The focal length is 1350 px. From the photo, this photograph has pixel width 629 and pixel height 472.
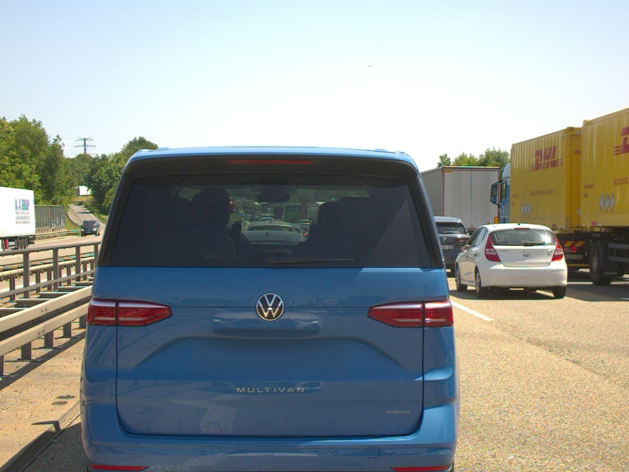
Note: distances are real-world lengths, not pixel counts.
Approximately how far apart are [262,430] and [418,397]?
2.43 ft

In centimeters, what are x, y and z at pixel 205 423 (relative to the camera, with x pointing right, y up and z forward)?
(-50, -86, 619)

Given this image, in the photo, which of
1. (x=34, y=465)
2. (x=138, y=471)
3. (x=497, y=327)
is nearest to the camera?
(x=138, y=471)

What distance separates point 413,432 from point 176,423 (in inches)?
43.4

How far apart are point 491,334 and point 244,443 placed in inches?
472

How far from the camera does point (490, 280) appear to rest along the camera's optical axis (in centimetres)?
2694

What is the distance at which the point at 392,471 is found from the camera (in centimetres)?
618

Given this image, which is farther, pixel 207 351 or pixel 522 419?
pixel 522 419

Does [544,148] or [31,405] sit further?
[544,148]

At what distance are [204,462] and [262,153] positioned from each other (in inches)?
59.4

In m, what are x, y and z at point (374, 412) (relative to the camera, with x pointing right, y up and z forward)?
(0.28, -0.81, 6.26)

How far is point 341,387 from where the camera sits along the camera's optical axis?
20.4 ft

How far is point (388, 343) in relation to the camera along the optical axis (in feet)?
20.5

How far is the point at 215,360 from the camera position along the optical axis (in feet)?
20.4

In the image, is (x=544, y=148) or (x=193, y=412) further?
(x=544, y=148)

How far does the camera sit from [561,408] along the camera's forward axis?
1097 cm

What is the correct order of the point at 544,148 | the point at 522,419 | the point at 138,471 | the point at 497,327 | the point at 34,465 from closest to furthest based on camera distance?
the point at 138,471 → the point at 34,465 → the point at 522,419 → the point at 497,327 → the point at 544,148

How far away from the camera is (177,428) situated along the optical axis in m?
6.21

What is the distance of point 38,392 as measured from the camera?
11.2m

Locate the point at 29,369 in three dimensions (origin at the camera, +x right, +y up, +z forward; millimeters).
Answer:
(-2693, -1255, 12695)

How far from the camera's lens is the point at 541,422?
33.5 feet

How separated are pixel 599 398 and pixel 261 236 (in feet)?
20.2

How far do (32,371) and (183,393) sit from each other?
262 inches
